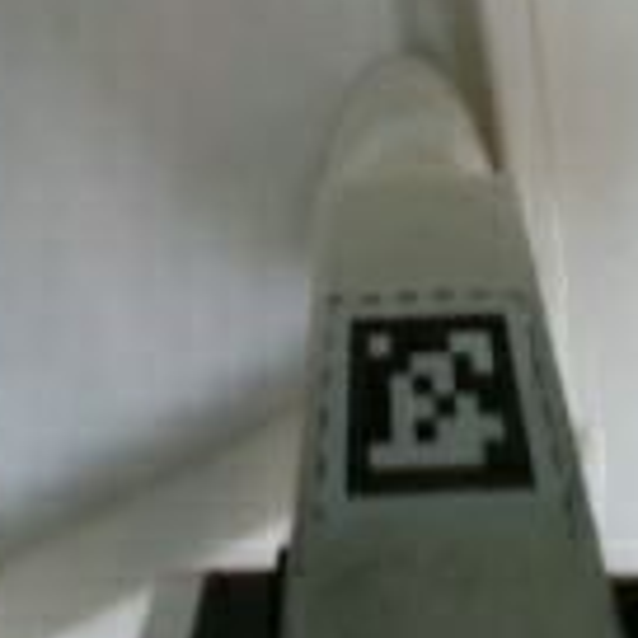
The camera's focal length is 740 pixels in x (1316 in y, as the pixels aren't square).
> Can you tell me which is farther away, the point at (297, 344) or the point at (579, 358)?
The point at (297, 344).
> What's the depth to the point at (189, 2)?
14.5 cm.
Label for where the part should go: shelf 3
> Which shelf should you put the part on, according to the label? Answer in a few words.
Shelf 3
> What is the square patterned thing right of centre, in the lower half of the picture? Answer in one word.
Marker
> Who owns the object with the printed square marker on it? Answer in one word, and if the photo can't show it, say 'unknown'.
Unknown
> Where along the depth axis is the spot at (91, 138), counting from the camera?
15.2 cm.
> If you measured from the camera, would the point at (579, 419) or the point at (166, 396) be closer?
The point at (579, 419).
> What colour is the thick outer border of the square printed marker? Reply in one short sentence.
The thick border of the marker is black.
